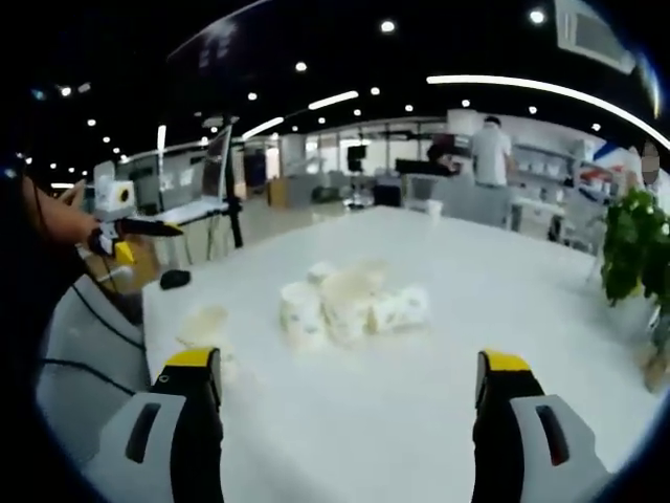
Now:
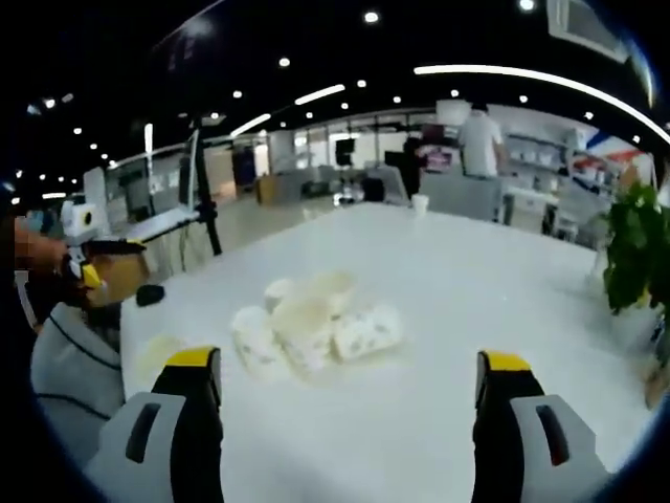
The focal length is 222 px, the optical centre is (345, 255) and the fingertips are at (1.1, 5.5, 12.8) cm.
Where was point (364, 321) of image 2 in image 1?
[399, 296]
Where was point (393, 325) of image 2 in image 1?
[424, 302]
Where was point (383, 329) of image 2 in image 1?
[416, 304]
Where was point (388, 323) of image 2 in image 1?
[421, 299]
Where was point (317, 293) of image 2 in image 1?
[359, 271]
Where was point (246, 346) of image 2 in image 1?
[294, 316]
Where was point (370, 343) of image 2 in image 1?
[403, 316]
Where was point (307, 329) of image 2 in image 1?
[350, 301]
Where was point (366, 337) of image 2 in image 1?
[400, 311]
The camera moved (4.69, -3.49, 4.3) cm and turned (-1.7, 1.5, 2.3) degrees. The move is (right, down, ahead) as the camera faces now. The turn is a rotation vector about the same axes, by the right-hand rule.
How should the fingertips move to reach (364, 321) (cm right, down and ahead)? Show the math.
In image 1: (399, 296)
Lens distortion: small
With the camera's turn undone = (399, 296) rotated by (1.7, -1.5, -2.3) degrees = (394, 287)
Parallax in y = 287 - 321 = -34 px
Pixels from centre = 287 - 255 = 32 px
Depth = (focal length × move down - pixels from centre × move ahead) / parallax = (222 × (-3.49) - 32 × 4.3) / (-34) = (-774.78 - 137.6) / (-34) = -912.38 / (-34) = 26.8 cm
Right of the camera ≈ 2.4 cm
Down from the camera ≈ 8.3 cm
Offset = (right, down, depth) - fingertips = (2.4, 8.3, 26.8) - (1.1, 5.5, 12.8) = (1.3, 2.8, 14.0) cm
Between the fingers? no
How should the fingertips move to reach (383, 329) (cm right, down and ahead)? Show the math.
In image 1: (416, 304)
Lens distortion: small
With the camera's turn undone = (416, 304) rotated by (1.7, -1.5, -2.3) degrees = (411, 294)
Parallax in y = 294 - 329 = -35 px
Pixels from centre = 294 - 255 = 39 px
Depth = (focal length × move down - pixels from centre × move ahead) / parallax = (222 × (-3.49) - 39 × 4.3) / (-35) = (-774.78 - 167.7) / (-35) = -942.48 / (-35) = 26.9 cm
Right of the camera ≈ 4.8 cm
Down from the camera ≈ 9.5 cm
Offset = (right, down, depth) - fingertips = (4.8, 9.5, 26.9) - (1.1, 5.5, 12.8) = (3.7, 4.0, 14.1) cm
Between the fingers? no
